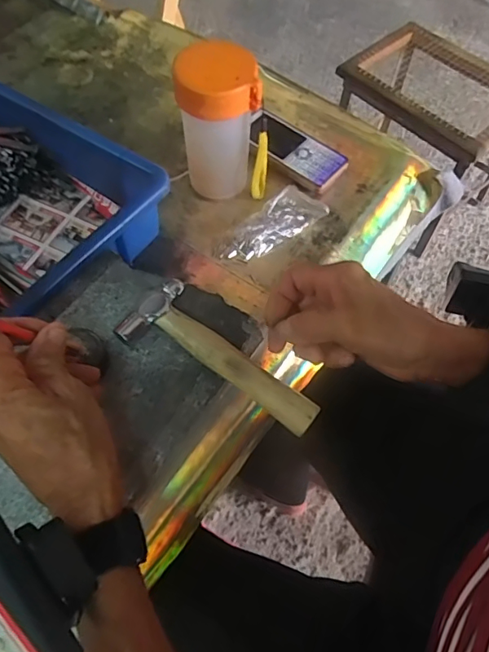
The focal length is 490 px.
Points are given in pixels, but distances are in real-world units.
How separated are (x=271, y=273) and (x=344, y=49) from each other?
1394mm

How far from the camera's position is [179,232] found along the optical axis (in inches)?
19.01

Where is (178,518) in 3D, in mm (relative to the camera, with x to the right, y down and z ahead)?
(-51, 148, 373)

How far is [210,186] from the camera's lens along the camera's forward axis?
489mm

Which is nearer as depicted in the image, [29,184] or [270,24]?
[29,184]

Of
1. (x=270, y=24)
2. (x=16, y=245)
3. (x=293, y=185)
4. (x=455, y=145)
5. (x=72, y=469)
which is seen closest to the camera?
(x=72, y=469)

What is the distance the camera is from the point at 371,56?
3.274 feet

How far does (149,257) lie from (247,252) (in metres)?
0.094

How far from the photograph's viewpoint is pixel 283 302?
34.1 cm

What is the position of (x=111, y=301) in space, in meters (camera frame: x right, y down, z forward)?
(-0.103, -0.019, 0.376)

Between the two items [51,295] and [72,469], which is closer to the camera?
[72,469]

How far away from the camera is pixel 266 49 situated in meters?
1.526

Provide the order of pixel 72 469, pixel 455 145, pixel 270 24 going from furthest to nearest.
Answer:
pixel 270 24
pixel 455 145
pixel 72 469

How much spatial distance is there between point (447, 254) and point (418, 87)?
61.9 centimetres

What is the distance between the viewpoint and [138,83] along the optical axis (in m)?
0.584

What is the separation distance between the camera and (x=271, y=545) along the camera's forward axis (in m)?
0.840

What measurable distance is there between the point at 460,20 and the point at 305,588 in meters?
1.843

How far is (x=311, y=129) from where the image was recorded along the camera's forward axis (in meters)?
0.557

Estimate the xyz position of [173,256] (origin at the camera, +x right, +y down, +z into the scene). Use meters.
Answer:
(-0.069, -0.067, 0.469)

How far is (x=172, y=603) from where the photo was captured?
1.177ft

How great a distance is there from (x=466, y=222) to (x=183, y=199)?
0.935m
